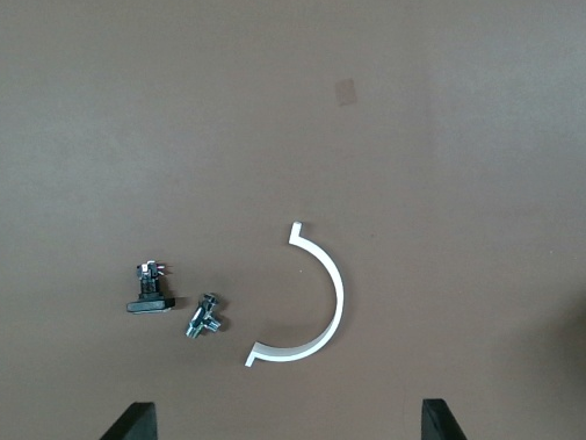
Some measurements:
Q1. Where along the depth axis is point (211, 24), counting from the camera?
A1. 21.5 inches

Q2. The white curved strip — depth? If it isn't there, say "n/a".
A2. 21.5 inches

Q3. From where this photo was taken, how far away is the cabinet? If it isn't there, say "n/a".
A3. n/a

